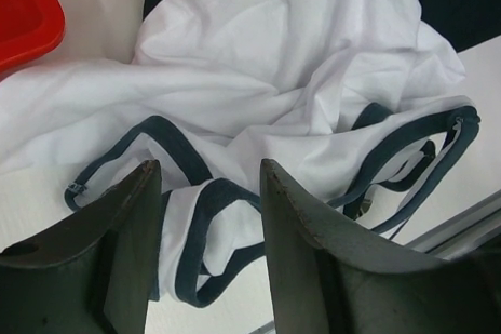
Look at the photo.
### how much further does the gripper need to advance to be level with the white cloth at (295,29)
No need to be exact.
18 cm

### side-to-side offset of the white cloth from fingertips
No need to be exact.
right: 7 cm

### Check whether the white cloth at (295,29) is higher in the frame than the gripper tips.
yes

